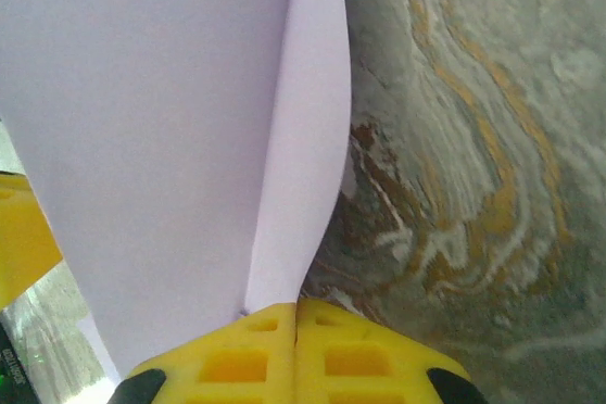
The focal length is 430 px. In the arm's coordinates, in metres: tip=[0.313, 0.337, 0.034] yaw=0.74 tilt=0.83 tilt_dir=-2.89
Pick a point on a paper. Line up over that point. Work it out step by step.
Paper: pixel (165, 75)
Going straight down, the gripper lands at: (341, 300)
Offset right in the picture ≈ -0.027 m
Offset up in the picture ≈ 0.056 m
Picture right, in the arm's axes = (cos(yaw), sin(yaw)) = (cos(0.74), sin(0.74)) = (0.738, 0.674)
Picture up, in the arm's axes = (-sin(yaw), cos(yaw)) = (-0.674, 0.738)
Move = offset right × picture right + offset up × picture up = -0.027 × (0.738, 0.674) + 0.056 × (-0.674, 0.738) = (-0.058, 0.023) m
New position = tip + move = (0.313, 0.337) + (-0.058, 0.023) = (0.255, 0.360) m
Length of the move = √((-0.058)² + 0.023²) = 0.062 m
Lined up already (within 0.02 m)? 0.062 ≥ 0.02, so no
